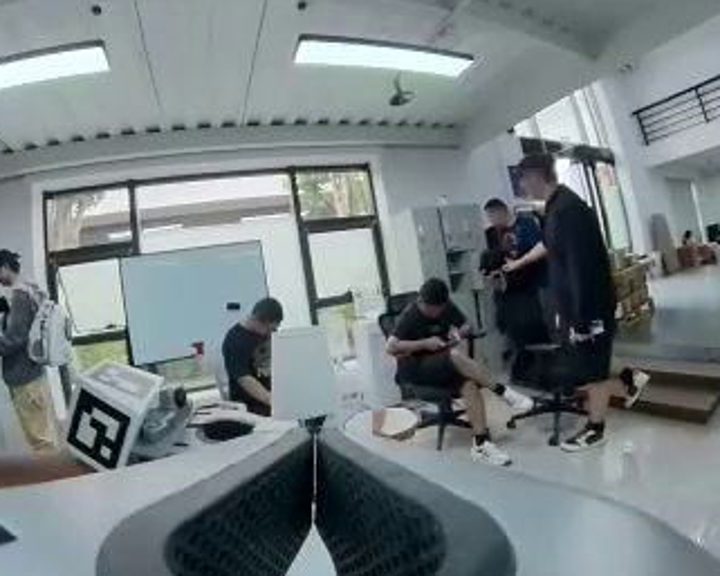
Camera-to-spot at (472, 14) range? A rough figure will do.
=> 1.7 metres.
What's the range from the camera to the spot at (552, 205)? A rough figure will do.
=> 1.8 metres.
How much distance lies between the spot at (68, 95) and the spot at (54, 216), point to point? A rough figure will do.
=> 1.4 metres.
